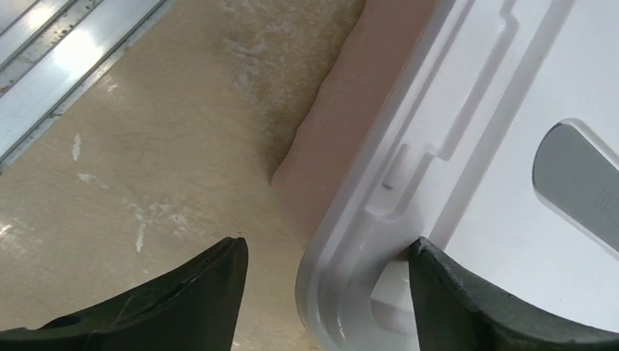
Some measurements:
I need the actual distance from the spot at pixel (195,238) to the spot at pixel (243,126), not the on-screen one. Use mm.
Close to 80 mm.

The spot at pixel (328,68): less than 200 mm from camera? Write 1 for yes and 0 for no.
0

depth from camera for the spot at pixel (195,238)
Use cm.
The spot at pixel (195,238) sits about 26.8 cm away.

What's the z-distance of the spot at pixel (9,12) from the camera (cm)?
About 22.3 cm.

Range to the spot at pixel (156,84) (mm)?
Somewhere near 240 mm.

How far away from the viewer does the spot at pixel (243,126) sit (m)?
Close to 0.263 m.

